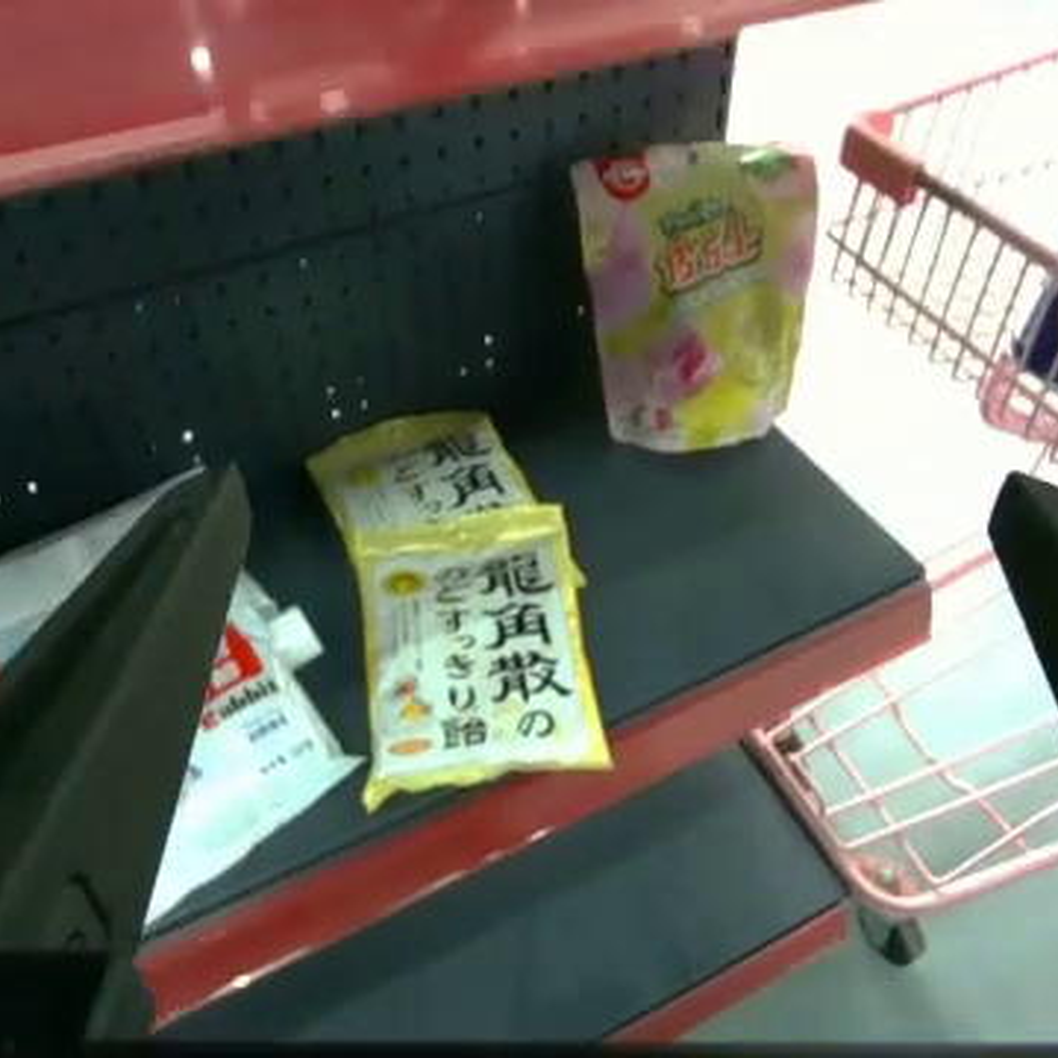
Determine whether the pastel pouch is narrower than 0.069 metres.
No.

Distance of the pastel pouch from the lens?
0.636 metres.

